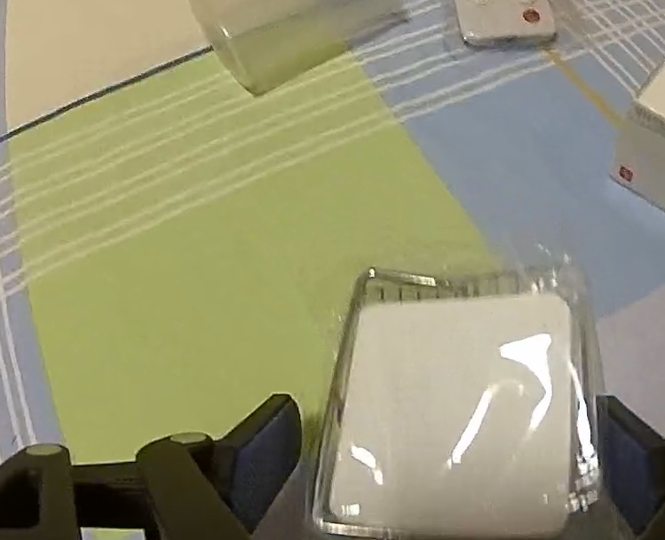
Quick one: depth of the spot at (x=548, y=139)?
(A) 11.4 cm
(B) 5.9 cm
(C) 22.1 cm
(C)
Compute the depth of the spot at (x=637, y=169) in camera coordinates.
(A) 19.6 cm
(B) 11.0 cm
(A)
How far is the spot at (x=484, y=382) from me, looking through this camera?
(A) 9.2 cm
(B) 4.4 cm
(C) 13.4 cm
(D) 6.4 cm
(C)
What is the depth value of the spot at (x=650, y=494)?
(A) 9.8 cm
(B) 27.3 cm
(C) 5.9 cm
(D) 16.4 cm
(A)
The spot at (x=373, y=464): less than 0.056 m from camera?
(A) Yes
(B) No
(B)
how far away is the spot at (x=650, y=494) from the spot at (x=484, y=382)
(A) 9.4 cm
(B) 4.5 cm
(B)
